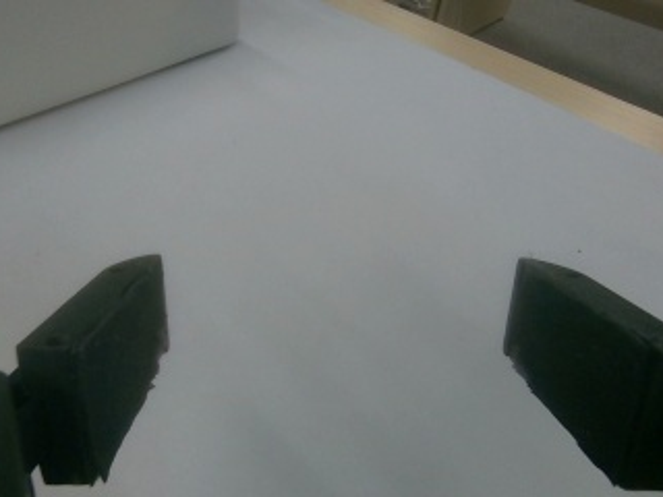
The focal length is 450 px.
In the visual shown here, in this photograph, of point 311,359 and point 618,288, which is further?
point 618,288

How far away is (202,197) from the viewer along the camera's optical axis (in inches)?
10.40

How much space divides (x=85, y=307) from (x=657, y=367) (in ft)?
0.284

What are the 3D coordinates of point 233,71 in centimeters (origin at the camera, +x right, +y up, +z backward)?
(-8.0, 14.3, -35.7)

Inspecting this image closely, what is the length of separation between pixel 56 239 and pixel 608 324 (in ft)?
0.823

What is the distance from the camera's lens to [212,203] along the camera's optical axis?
262mm

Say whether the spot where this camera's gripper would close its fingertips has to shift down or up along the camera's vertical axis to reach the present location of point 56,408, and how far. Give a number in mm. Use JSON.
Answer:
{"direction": "down", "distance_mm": 17}

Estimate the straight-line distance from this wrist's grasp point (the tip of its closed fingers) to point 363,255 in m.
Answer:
0.136

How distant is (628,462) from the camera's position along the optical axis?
7.2 cm

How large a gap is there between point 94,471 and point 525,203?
0.276m

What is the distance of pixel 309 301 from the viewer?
0.226 metres

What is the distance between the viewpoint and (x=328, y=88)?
35.3 cm

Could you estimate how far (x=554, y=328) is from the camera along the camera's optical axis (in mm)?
86

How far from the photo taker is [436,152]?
313 millimetres

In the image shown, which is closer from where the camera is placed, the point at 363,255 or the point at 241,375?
the point at 241,375

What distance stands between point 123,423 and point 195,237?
0.180m

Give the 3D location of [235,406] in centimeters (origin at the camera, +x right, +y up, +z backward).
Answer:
(-4.1, -6.7, -18.8)

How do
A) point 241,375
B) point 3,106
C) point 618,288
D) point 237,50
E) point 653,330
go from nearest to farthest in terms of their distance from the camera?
point 653,330, point 241,375, point 618,288, point 3,106, point 237,50

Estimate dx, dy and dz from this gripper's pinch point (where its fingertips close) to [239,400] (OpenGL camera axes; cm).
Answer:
(-3.9, -5.9, -7.7)

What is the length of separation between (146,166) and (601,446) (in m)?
0.271

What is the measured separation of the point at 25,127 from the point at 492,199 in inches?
12.28

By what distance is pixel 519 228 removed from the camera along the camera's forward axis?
0.272 meters

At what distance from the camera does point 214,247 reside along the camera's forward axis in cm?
24.1

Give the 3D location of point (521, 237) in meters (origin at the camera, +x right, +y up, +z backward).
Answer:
(0.108, 0.007, -0.268)

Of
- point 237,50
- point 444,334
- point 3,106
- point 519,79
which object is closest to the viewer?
point 444,334

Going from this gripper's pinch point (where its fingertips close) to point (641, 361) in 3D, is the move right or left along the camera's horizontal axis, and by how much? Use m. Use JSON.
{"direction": "right", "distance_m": 0.045}

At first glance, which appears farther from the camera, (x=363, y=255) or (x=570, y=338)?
(x=363, y=255)
